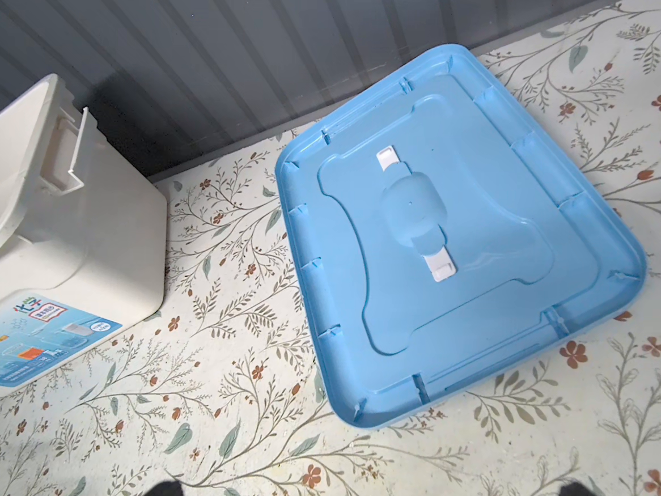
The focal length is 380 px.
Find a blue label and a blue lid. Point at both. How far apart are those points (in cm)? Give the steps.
Blue label: at (25, 336), depth ≈ 40.3 cm
Blue lid: at (464, 251), depth ≈ 31.6 cm
Gap in the image plane ≈ 44.8 cm
Depth gap = 40.3 − 31.6 = 8.7 cm
Straight-line distance = √(gap in the image plane² + depth gap²) = √(44.8² + 8.7²) = 45.6 cm
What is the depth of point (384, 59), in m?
0.467
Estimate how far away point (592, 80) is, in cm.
34.3
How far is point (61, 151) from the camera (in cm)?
36.7
